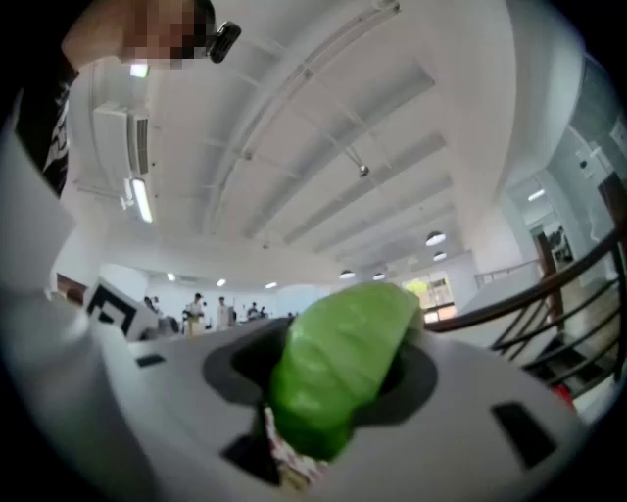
Input: delta depth pixel x=354, y=253 vs pixel x=209, y=162?
Output: Something like 415 centimeters.
Input: Ranking pixel x=393, y=203 and pixel x=300, y=162 by distance from the camera, which comes out farther?
Output: That's pixel x=393, y=203.
Input: What distance is pixel x=283, y=166 from the camera at?
Output: It's 249 centimeters away.
Input: Let me know the depth of pixel x=302, y=162.
Output: 250 centimeters or so.
